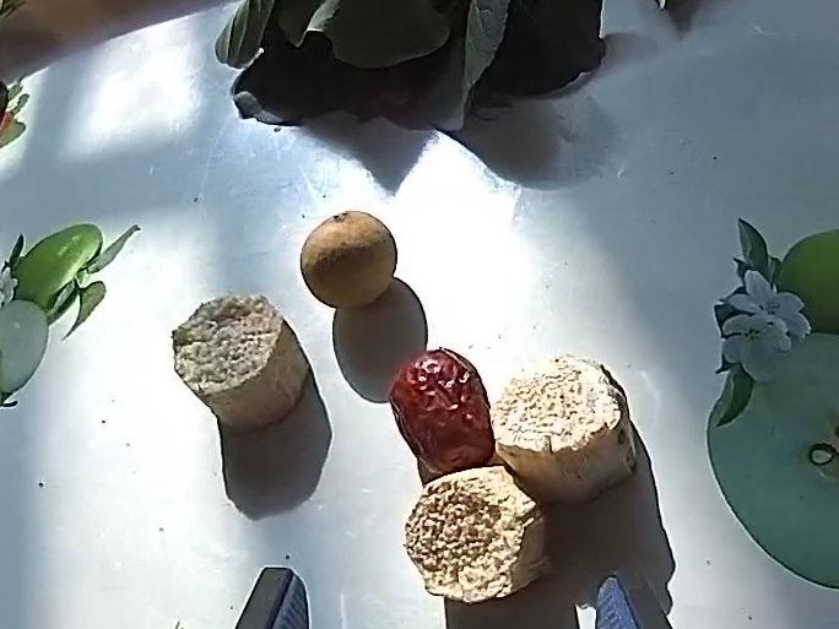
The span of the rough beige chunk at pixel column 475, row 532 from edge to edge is 27 mm.
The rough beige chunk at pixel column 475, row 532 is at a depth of 139 mm.
